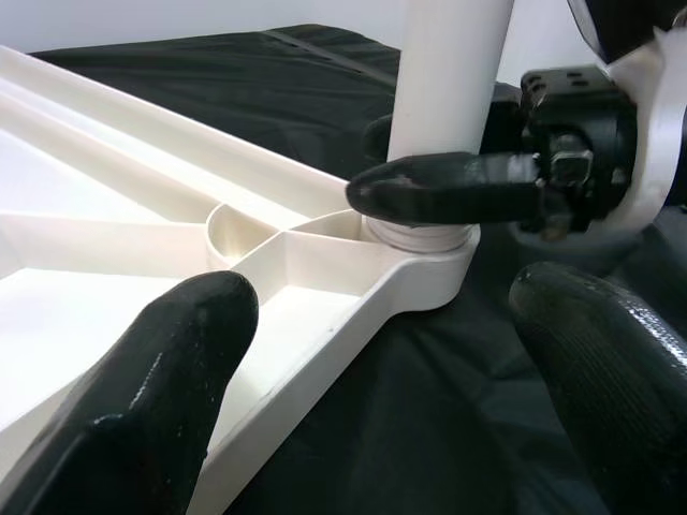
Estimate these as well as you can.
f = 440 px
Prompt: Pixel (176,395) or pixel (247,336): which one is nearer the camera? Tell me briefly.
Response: It's pixel (176,395).

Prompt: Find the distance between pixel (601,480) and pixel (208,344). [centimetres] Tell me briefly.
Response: About 6.7 cm.

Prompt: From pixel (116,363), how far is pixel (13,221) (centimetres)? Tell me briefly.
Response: ~15.7 cm

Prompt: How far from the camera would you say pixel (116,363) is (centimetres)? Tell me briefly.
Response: Approximately 6.1 cm.

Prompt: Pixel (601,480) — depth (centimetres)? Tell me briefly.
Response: Close to 6.9 cm.

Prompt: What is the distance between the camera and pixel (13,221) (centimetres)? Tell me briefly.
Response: 17.5 cm from the camera.

